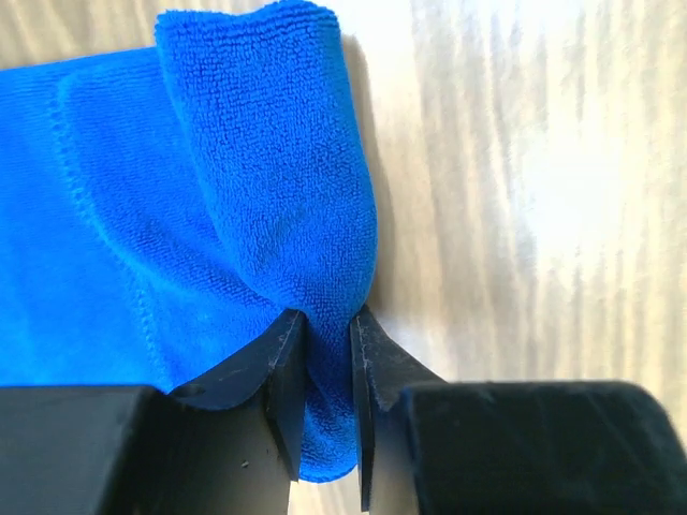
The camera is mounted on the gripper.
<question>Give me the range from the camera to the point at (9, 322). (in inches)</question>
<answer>That's 7.8 inches.</answer>
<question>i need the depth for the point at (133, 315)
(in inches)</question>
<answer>The camera is 7.3 inches from the point at (133, 315).</answer>
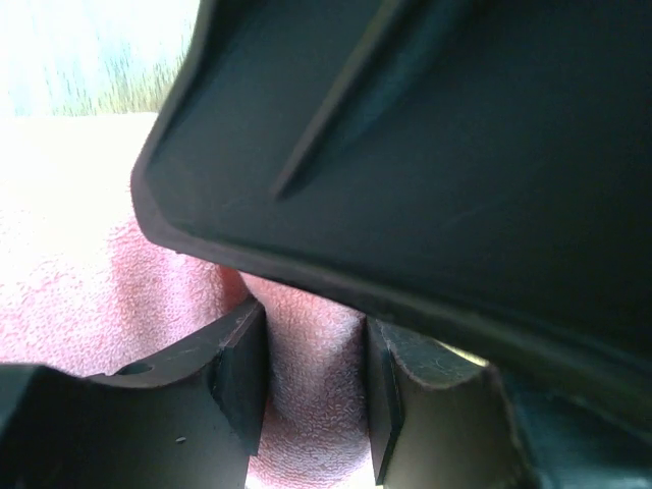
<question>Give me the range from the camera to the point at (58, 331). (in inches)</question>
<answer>That's 4.3 inches.</answer>
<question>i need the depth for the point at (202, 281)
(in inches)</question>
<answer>The camera is 5.1 inches from the point at (202, 281).</answer>
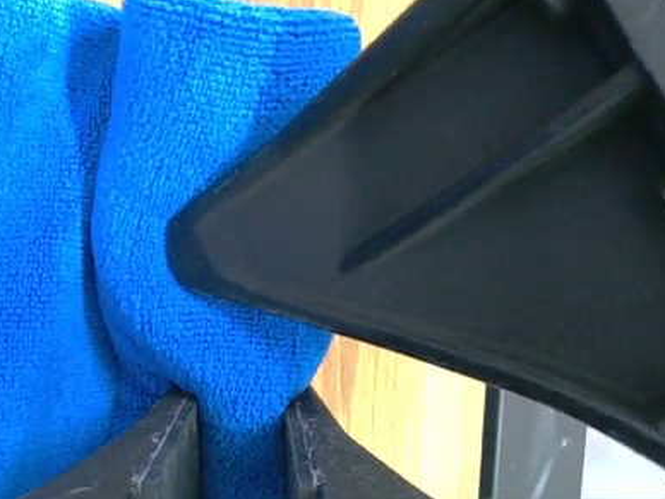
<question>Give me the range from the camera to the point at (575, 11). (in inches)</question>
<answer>That's 3.7 inches.</answer>
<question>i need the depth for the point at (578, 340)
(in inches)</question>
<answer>The camera is 3.8 inches from the point at (578, 340).</answer>
